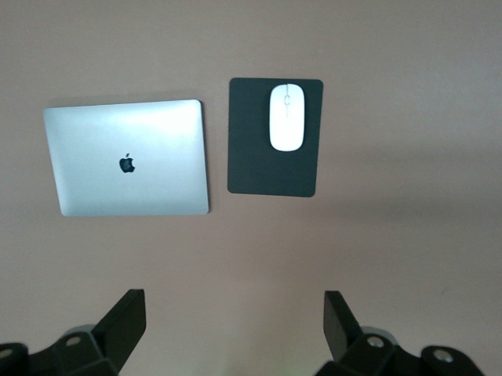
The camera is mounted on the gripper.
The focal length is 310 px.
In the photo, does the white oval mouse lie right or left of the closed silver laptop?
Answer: right
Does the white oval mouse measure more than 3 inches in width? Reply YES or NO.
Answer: NO
